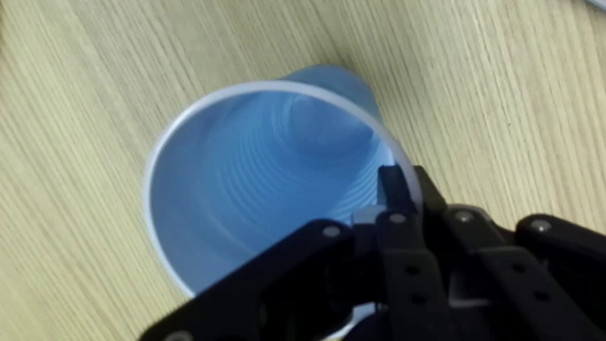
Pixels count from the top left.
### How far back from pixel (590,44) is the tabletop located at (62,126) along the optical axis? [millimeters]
About 64mm.

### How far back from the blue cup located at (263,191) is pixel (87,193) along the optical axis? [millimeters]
About 110mm.

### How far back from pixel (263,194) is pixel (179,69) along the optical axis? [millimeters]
About 74mm.

